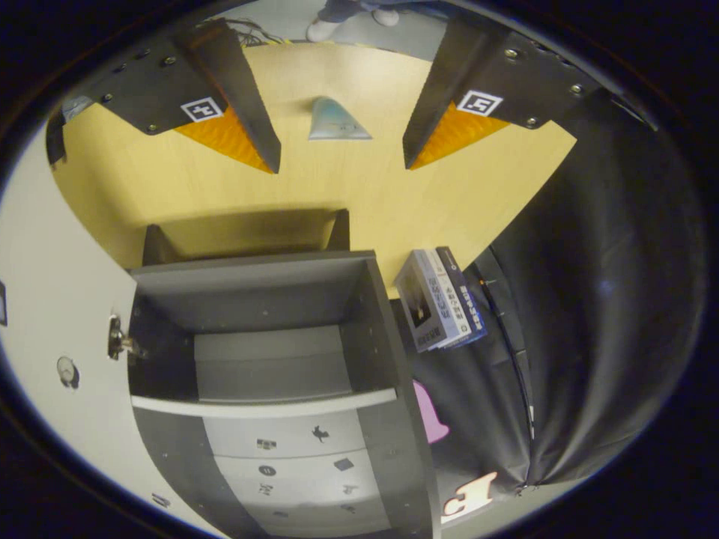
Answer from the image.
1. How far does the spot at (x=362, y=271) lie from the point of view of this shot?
Depth: 0.353 meters.
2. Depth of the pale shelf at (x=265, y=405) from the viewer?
It's 0.217 meters away.
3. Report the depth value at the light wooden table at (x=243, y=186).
Around 0.320 meters.
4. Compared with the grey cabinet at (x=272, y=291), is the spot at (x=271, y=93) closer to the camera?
Yes
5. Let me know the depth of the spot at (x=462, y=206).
Somewhere near 0.486 meters.
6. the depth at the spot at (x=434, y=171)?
Maybe 0.379 meters.
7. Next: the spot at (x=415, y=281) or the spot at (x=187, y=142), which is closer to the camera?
It's the spot at (x=187, y=142).
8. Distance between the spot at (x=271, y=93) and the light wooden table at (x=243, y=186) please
Approximately 0.168 meters.
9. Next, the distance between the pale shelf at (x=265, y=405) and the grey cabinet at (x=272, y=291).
0.196 meters or so.
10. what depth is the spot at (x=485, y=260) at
Maybe 0.915 meters.
